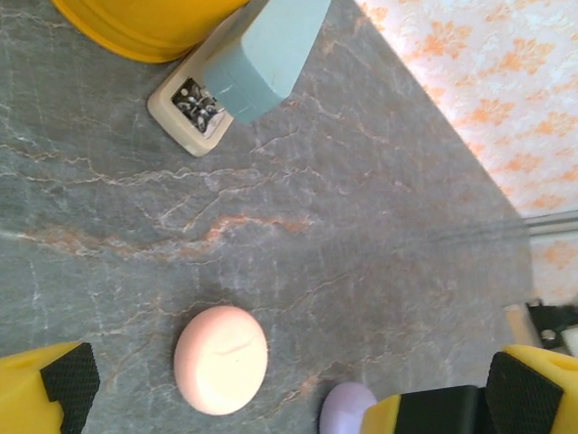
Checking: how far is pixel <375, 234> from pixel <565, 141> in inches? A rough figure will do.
16 inches

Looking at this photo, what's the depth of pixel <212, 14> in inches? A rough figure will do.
7 inches

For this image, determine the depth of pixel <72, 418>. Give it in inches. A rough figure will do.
3 inches

